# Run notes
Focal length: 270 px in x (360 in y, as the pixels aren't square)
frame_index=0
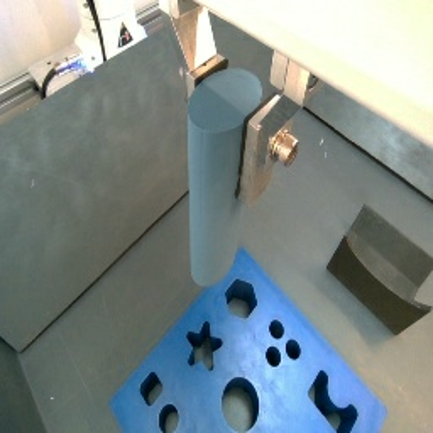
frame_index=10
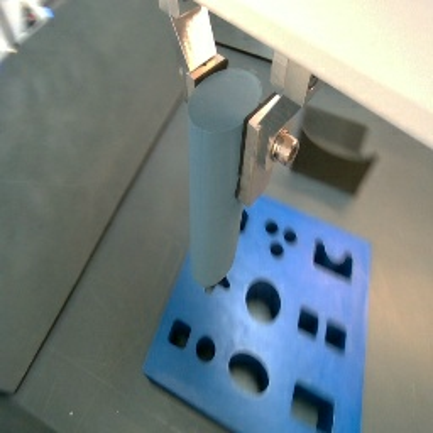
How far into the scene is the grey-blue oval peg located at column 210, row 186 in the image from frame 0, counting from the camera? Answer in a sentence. The grey-blue oval peg located at column 210, row 186 in the image from frame 0 sits about 13.2 centimeters away.
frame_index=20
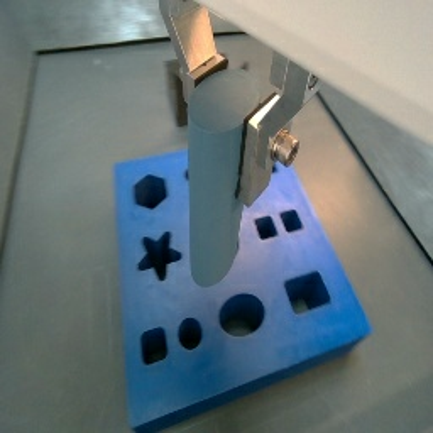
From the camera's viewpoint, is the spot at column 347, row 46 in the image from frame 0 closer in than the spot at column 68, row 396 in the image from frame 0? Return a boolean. true
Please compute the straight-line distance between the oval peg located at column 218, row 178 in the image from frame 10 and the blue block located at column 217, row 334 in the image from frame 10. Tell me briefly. Best guess: 21.1 centimeters.
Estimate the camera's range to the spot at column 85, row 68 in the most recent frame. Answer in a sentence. The spot at column 85, row 68 in the most recent frame sits about 52.4 centimeters away.
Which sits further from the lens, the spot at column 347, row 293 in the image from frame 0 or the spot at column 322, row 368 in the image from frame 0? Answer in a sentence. The spot at column 347, row 293 in the image from frame 0 is the farther one.
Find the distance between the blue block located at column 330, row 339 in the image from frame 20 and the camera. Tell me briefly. 24.5 centimeters or so.
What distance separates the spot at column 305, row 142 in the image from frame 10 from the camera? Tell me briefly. 43.2 centimeters.
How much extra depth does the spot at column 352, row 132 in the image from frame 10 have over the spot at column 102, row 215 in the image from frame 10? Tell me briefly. 7.4 centimeters farther.
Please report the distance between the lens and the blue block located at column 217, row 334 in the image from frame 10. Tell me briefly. Looks like 30.5 centimeters.
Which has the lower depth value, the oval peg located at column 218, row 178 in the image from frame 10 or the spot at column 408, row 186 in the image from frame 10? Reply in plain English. The oval peg located at column 218, row 178 in the image from frame 10, it seems.
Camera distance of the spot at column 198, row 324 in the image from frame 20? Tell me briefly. Maybe 24.7 centimeters.
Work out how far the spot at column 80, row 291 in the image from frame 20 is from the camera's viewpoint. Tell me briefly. Depth: 30.6 centimeters.
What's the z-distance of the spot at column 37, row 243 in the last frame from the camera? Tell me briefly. Depth: 33.3 centimeters.
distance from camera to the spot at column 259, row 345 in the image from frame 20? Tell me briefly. Around 23.9 centimeters.
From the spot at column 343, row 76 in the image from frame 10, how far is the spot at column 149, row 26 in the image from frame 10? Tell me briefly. Somewhere around 52.9 centimeters.
